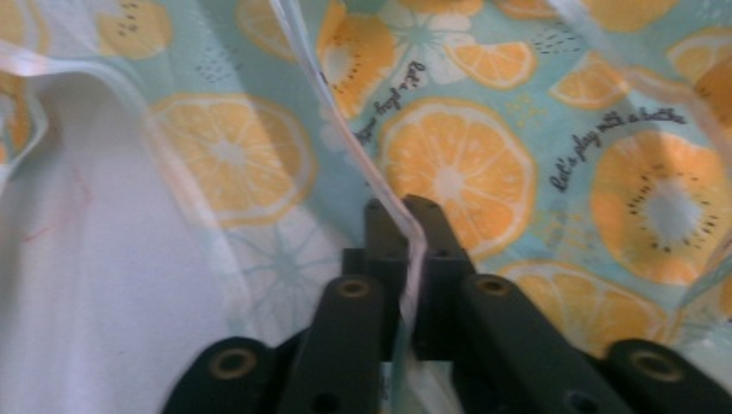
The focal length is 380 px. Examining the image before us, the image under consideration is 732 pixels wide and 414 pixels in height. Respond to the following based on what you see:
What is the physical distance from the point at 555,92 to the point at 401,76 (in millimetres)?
56

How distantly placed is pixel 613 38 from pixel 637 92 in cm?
1.9

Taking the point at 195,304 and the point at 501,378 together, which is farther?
the point at 195,304

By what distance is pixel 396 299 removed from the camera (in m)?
0.081

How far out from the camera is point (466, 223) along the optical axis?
94 millimetres

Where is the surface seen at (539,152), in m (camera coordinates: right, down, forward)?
(0.045, -0.014, 0.096)

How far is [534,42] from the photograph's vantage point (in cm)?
11.1

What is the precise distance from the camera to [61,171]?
0.128m

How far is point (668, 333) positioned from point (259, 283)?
0.096 metres

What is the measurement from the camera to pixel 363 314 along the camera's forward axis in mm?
65

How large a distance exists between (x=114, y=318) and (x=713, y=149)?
169 mm

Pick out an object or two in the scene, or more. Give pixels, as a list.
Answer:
- clear handle strip [373, 176]

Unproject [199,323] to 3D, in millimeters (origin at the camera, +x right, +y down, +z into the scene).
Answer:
(-48, 34, 108)

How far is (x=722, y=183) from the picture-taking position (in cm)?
9.0

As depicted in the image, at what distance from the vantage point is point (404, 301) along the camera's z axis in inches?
3.20

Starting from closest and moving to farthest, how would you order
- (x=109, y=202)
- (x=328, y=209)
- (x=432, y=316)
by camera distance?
(x=432, y=316) → (x=328, y=209) → (x=109, y=202)

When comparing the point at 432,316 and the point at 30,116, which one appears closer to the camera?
the point at 432,316

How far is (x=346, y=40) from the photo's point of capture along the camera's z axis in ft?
0.382
